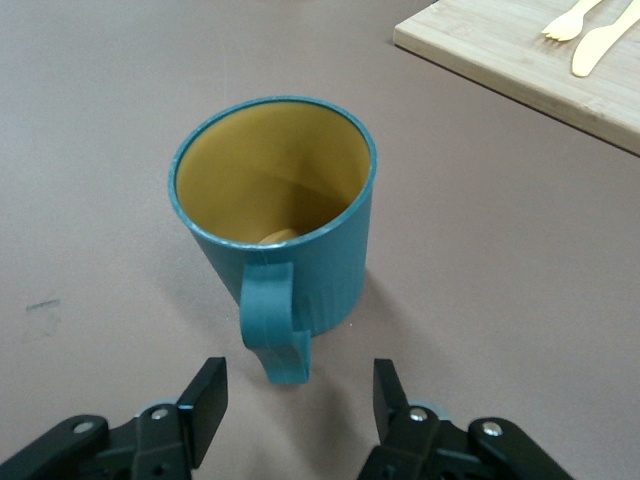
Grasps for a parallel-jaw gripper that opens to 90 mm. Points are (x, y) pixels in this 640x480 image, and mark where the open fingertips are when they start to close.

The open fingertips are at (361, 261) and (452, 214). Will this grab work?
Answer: No

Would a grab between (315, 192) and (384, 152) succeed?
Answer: Yes

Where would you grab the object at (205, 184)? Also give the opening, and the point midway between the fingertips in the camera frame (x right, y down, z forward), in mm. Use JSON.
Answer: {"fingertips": [[184, 254], [387, 207]], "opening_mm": 90, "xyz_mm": [-15, -6, 168]}

